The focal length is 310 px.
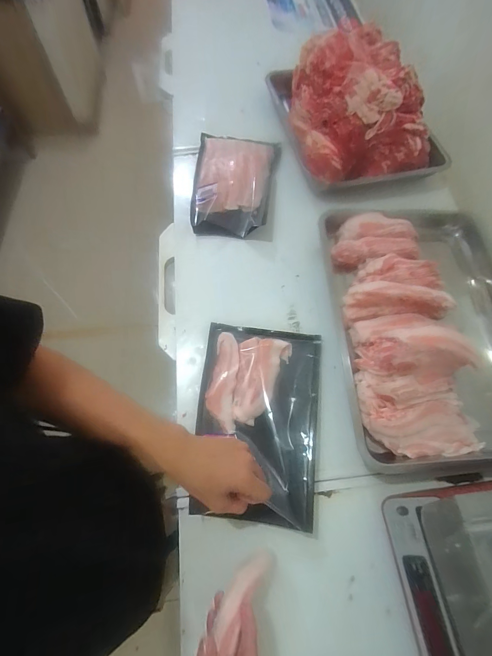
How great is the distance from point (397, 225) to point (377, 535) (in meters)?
0.54

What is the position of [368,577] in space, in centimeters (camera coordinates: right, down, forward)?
(17.0, 34.7, 42.8)

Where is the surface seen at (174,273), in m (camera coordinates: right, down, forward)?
(-0.151, -0.115, 0.651)

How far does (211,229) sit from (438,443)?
562 millimetres

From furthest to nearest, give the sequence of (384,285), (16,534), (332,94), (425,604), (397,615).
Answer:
1. (332,94)
2. (384,285)
3. (397,615)
4. (425,604)
5. (16,534)

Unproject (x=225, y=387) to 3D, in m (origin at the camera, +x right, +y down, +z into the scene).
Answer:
(-0.034, 0.100, 0.523)

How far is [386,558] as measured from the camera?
430 millimetres

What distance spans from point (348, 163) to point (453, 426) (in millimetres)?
535

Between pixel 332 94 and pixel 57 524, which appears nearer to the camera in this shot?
pixel 57 524

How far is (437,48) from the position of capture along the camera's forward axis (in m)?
1.17

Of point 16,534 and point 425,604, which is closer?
point 16,534

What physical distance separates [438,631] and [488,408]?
1.090ft

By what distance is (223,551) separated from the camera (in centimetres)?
44.0

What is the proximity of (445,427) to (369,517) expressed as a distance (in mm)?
184

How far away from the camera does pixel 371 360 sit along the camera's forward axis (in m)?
0.50

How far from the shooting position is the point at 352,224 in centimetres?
63.0

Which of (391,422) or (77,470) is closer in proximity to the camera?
(77,470)

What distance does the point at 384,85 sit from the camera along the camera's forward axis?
0.56 m

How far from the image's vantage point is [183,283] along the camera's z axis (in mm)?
627

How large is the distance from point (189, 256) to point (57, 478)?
0.45 metres

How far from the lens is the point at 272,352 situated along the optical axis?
1.786 feet

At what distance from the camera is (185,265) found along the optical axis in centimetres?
64.7

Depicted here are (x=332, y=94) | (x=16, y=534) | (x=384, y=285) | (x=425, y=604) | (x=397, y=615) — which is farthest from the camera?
(x=332, y=94)
